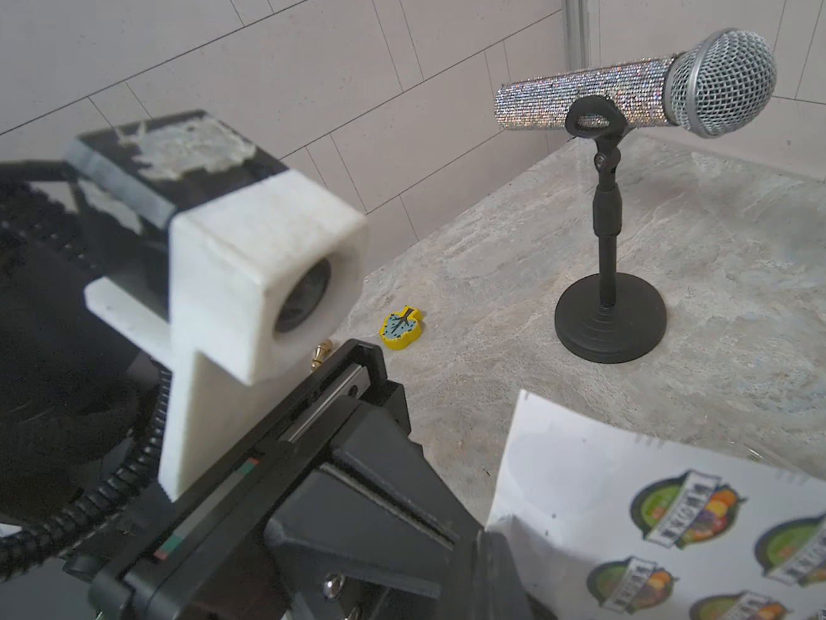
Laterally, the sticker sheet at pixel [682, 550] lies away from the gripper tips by 44 mm to the right.
